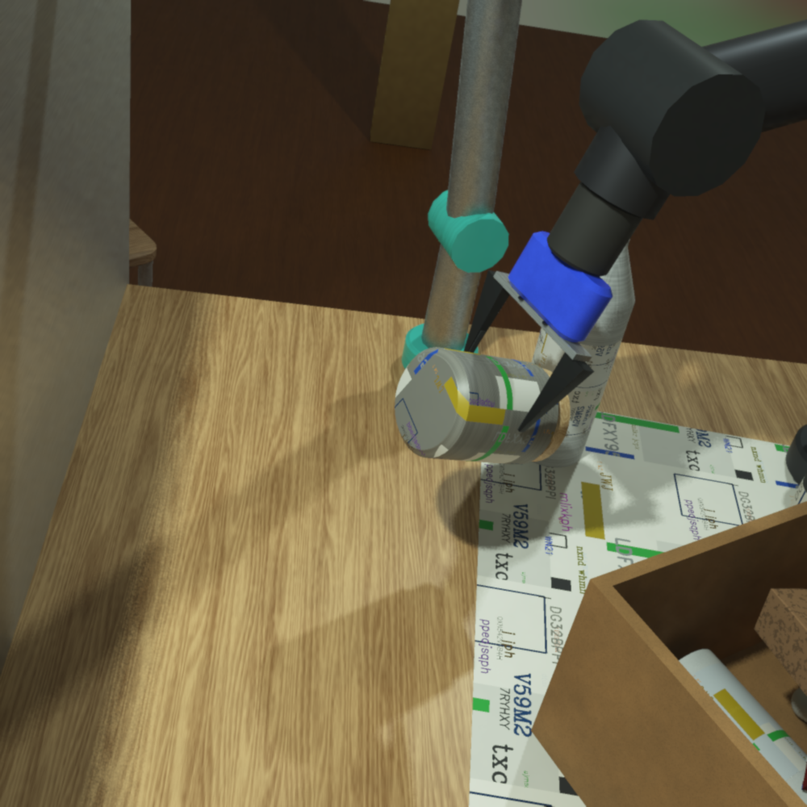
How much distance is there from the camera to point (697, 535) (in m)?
1.025

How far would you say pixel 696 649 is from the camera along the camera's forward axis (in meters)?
0.857

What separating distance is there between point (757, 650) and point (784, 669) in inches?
1.03

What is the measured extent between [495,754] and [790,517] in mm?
283

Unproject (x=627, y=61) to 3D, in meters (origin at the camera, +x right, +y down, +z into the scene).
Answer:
(0.152, -0.232, 0.722)

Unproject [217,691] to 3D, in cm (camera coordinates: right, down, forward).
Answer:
(-13.9, 21.6, 79.8)

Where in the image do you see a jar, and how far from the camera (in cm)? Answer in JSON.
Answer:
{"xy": [476, 408], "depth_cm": 79.4}

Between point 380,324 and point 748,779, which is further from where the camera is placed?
point 380,324

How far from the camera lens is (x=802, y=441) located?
1116 mm

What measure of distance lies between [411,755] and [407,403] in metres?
0.264

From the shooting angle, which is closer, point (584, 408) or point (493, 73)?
point (493, 73)

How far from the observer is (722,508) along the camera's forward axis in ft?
3.491

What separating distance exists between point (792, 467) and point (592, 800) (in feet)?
1.631

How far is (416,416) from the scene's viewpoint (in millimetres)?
824

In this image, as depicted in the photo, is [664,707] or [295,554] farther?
[295,554]

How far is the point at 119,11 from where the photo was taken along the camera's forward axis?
3.197 feet

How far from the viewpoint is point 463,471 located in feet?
3.425

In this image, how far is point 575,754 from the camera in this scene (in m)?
0.769
